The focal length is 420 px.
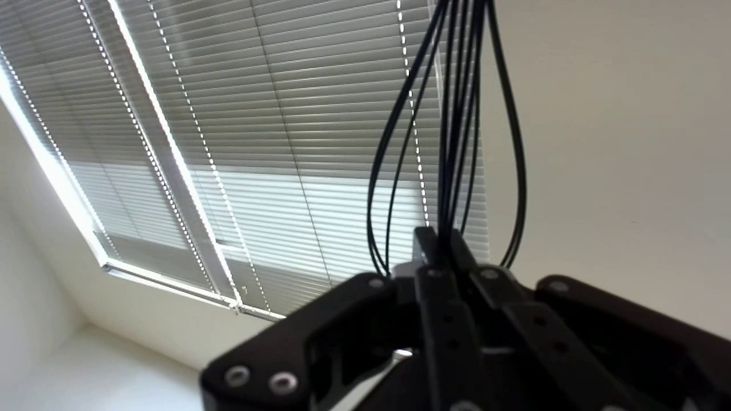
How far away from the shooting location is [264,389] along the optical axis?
3.35 inches

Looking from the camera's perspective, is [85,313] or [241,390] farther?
[85,313]

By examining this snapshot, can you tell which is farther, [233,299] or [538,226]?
[233,299]

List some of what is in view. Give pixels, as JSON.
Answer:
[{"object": "whisk", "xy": [454, 136]}]

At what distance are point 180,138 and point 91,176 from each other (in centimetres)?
69.6

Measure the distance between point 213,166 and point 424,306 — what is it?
52.27 inches

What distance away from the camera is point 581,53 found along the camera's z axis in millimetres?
692

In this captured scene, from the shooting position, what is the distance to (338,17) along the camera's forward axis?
2.854 feet

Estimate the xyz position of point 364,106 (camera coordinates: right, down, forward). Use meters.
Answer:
(-0.003, -0.228, 0.950)

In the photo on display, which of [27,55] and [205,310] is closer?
[27,55]

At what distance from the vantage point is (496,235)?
95.7 cm

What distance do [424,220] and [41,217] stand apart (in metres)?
2.19

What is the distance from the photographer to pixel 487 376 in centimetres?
7.8

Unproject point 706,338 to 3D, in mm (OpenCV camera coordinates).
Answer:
(80, 31, 99)

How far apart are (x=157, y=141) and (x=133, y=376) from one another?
1701mm

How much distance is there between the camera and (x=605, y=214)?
2.655 ft

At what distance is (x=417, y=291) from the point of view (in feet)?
0.38

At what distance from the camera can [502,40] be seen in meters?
0.73
